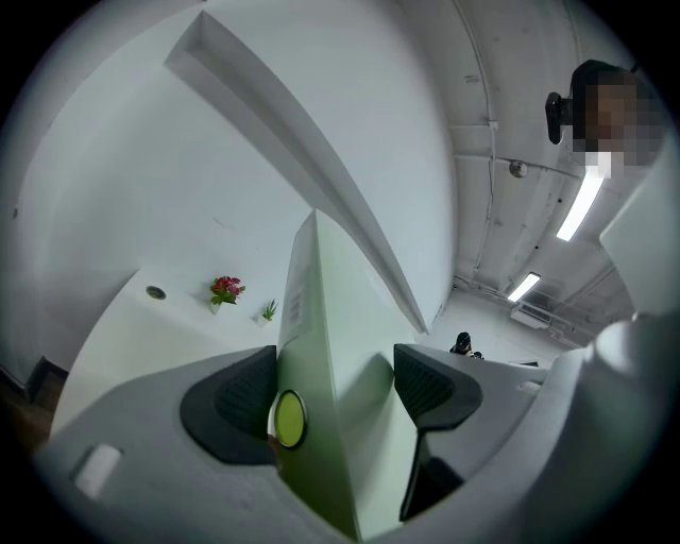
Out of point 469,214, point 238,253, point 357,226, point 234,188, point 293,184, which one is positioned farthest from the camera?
point 469,214

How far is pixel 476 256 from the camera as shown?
103.81 inches

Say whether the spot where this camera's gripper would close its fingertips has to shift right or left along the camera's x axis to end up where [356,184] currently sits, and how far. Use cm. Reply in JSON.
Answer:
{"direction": "right", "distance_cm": 6.5}

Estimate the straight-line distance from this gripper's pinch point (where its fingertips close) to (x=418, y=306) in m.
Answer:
2.117

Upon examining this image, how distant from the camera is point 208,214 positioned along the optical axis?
0.444 m

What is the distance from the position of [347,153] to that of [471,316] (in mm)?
4950

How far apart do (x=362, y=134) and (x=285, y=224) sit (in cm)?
51.7

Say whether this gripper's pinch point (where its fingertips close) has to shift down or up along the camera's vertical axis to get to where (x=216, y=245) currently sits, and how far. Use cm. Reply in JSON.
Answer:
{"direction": "up", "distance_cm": 14.0}

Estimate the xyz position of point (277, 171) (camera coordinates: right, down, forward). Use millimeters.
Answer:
(-244, -391, 555)

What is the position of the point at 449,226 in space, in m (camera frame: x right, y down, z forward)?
(1.533, -0.599, 1.927)

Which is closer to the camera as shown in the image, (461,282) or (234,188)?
(234,188)

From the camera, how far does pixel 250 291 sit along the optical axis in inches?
24.85

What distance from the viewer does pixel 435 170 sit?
1.137 meters

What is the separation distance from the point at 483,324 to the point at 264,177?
523.5 centimetres

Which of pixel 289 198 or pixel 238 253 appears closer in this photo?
pixel 238 253

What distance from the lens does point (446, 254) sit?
2.264 m

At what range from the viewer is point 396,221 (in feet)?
3.064

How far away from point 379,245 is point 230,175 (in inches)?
36.04

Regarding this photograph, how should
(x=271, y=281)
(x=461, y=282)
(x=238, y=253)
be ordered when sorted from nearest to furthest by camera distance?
1. (x=238, y=253)
2. (x=271, y=281)
3. (x=461, y=282)

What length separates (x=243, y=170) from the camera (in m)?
0.473

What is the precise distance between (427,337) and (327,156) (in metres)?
4.802

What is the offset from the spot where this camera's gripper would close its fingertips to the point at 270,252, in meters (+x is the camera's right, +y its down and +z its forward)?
(-0.299, -0.128, 0.535)

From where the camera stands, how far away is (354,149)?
561 millimetres

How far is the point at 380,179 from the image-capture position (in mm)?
722

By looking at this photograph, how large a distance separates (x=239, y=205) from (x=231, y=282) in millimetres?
278

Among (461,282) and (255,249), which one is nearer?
(255,249)

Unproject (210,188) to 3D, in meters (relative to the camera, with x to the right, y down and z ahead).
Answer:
(-0.434, -0.276, 0.421)
